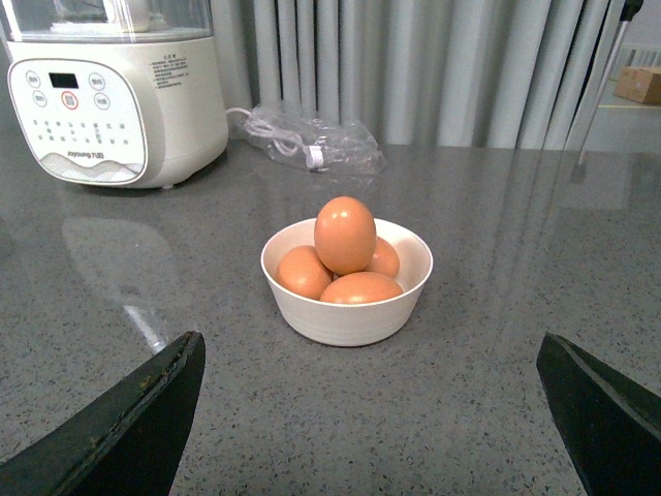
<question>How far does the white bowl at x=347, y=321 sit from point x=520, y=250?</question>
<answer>0.220m</answer>
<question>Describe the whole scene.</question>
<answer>A small, pale round bowl of brown eggs sits in the middle of a dark grey speckled tabletop, with two dark gripper fingers reaching in from the lower corners. Behind it on the left are a white appliance with a button panel and a clear plastic bag with a white cord. A pale pleated curtain hangs in the background.</answer>
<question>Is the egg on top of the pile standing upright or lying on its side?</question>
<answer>The top egg is standing upright.</answer>
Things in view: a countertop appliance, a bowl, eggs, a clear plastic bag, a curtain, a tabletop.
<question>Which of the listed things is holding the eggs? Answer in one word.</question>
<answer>Bowl</answer>
